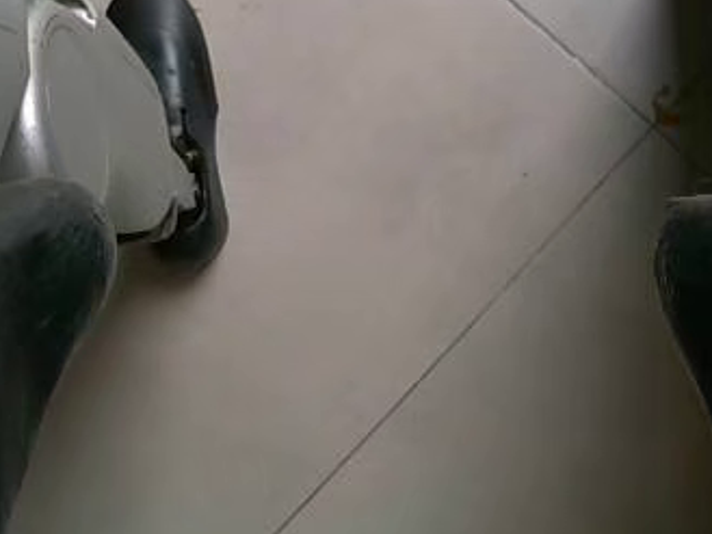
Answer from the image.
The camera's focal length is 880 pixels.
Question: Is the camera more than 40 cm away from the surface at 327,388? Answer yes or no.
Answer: yes

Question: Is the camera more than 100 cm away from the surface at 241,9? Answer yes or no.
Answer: no

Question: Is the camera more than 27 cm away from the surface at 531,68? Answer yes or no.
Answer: yes

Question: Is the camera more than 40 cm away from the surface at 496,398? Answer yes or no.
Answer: yes

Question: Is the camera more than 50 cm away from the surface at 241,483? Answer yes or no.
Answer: yes

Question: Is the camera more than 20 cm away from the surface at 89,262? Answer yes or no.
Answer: no

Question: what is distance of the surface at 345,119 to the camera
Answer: roughly 61.2 cm

